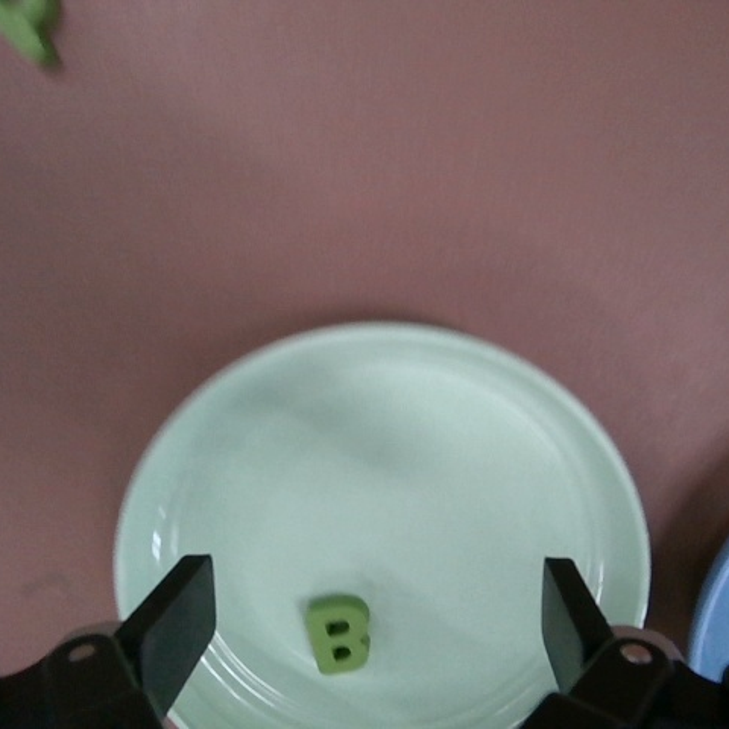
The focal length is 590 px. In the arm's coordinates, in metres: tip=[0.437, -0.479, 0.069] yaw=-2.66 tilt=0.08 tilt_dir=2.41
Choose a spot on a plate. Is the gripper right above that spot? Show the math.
Plate: at (398, 467)
Where the gripper would land: (383, 498)
Error right in the picture ~ 0.006 m
Error up in the picture ~ 0.012 m
Picture right, in the arm's axes = (cos(yaw), sin(yaw)) = (cos(-2.66), sin(-2.66)) = (-0.886, -0.463)
Picture up, in the arm's axes = (-sin(yaw), cos(yaw)) = (0.463, -0.886)
Move = error right * picture right + error up * picture up = 0.006 * (-0.886, -0.463) + 0.012 * (0.463, -0.886) = (0.000, -0.013) m
Goal = tip + move = (0.437, -0.479) + (0.000, -0.013) = (0.437, -0.492) m
Distance to move = sqrt(0.000**2 + (-0.013)**2) = 0.013 m
Lined up (within 0.02 m)? 0.013 < 0.02, so yes
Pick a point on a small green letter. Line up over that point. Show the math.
Small green letter: at (337, 618)
Where the gripper would land: (383, 498)
Error right in the picture ~ -0.020 m
Error up in the picture ~ -0.048 m
Picture right, in the arm's axes = (cos(yaw), sin(yaw)) = (cos(-2.66), sin(-2.66)) = (-0.886, -0.463)
Picture up, in the arm's axes = (-sin(yaw), cos(yaw)) = (0.463, -0.886)
Move = error right * picture right + error up * picture up = -0.020 * (-0.886, -0.463) + (-0.048) * (0.463, -0.886) = (-0.005, 0.052) m
Goal = tip + move = (0.437, -0.479) + (-0.005, 0.052) = (0.432, -0.427) m
Distance to move = sqrt((-0.005)**2 + 0.052**2) = 0.052 m
Lined up before the move (within 0.02 m)? 0.052 >= 0.02, so no
